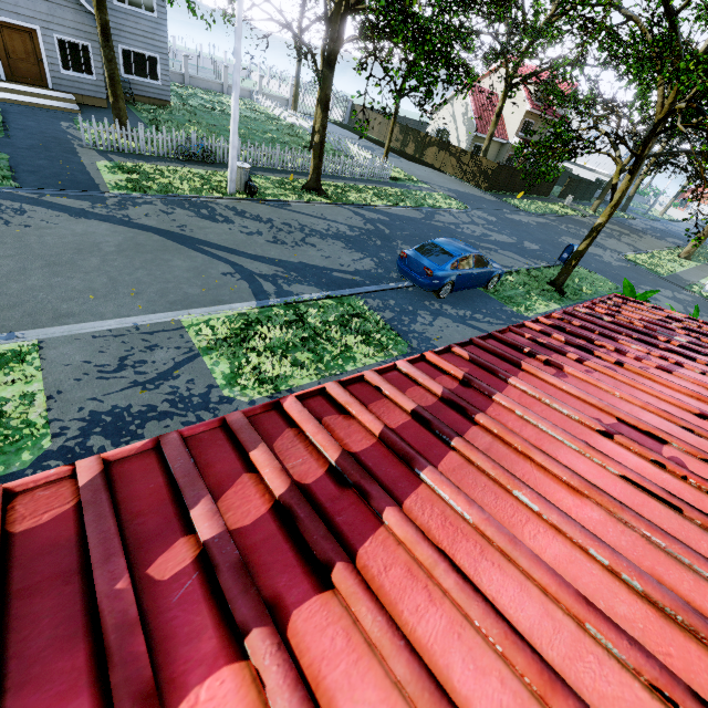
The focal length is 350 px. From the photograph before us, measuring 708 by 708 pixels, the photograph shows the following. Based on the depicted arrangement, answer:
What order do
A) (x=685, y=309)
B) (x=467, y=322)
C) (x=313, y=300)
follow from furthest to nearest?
(x=685, y=309) → (x=467, y=322) → (x=313, y=300)

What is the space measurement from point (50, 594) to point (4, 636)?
90 mm

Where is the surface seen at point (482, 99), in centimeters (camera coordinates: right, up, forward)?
(1236, 2445, 3394)

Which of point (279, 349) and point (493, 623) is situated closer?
point (493, 623)

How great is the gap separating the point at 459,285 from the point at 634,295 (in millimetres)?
4638

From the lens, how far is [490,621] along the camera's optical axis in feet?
2.86

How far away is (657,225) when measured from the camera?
4388cm

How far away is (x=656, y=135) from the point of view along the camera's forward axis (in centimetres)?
1092

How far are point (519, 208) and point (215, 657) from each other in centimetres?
3255

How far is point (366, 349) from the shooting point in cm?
819

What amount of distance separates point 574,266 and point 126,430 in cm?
1594

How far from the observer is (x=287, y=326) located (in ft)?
26.8

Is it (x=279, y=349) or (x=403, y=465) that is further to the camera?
(x=279, y=349)

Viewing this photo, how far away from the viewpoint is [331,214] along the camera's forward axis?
1524cm

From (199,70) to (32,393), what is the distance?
59.3 meters

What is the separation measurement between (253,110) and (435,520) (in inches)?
1434

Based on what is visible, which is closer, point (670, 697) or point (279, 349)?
point (670, 697)

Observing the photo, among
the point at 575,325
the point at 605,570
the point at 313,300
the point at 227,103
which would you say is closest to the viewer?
the point at 605,570

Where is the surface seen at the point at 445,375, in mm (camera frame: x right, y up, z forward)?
(502, -119, 1945)

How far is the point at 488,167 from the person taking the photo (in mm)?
29516

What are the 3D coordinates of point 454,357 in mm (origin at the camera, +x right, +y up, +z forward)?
(607, -23, 2146)

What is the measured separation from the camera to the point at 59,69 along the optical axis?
643 inches

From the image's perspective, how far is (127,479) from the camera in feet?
3.67
